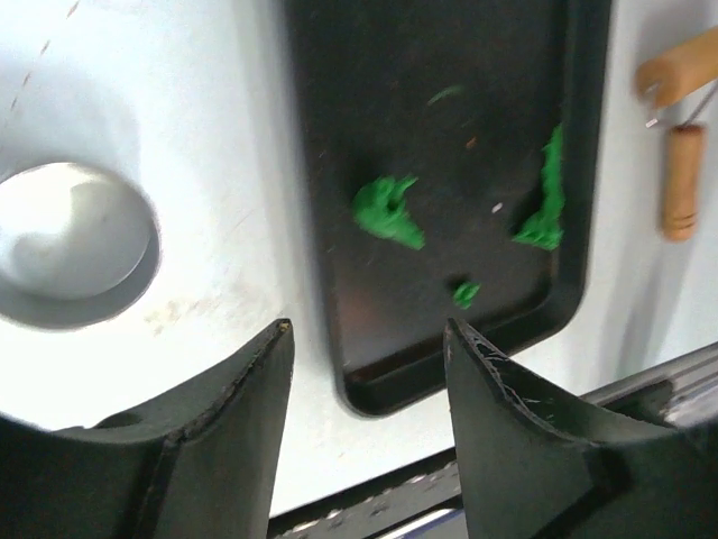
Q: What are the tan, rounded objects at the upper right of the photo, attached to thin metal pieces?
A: They are wooden handles.
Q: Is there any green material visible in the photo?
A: Yes, there is green material visible in the photo.
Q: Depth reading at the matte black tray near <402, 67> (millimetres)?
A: 284
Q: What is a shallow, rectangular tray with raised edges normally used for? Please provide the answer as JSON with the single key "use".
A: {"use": "holding or carrying items"}
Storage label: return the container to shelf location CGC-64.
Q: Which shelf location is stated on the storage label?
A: Shelf location CGC-64.
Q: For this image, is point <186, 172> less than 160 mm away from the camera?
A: No.
